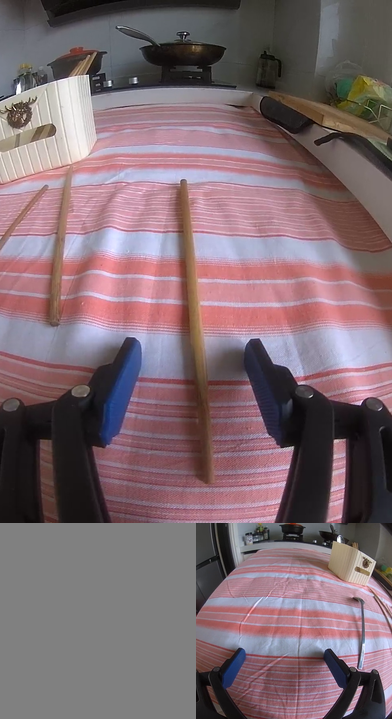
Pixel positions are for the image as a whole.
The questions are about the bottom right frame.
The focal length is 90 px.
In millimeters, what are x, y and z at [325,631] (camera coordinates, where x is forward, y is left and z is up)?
(134, -47, -15)

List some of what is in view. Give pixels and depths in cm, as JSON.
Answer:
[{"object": "striped tablecloth", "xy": [285, 613], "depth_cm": 14.6}, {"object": "spoon", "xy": [362, 633], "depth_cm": 13.8}, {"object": "holder", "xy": [350, 566], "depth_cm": 21.7}]

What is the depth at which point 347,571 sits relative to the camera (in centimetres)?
23.4

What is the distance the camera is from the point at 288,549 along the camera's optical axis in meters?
0.496

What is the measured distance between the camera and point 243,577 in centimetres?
21.3

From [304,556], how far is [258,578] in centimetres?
30.7

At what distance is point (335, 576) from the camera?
26.8 centimetres

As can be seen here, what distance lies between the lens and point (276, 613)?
0.475 ft

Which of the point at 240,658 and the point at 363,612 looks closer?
the point at 240,658

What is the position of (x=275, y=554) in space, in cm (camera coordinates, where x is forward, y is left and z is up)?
(37.2, 8.5, 33.2)

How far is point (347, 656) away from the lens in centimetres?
11.2

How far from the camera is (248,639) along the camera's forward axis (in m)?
0.113

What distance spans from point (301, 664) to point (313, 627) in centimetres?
5.6

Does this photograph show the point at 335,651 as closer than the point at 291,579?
Yes

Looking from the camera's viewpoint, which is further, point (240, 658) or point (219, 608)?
point (219, 608)

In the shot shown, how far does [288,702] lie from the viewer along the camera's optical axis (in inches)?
2.82

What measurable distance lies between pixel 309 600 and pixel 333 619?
0.186 feet

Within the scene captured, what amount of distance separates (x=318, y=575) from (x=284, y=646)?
228mm
